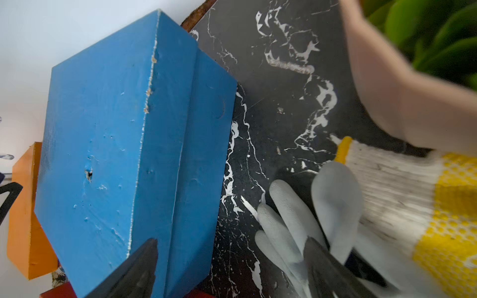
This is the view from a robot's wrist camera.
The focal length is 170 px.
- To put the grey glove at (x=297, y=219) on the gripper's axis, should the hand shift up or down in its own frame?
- Down.
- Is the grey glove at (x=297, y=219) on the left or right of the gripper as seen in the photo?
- Right.
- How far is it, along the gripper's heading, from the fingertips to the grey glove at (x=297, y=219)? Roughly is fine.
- About 4 centimeters.
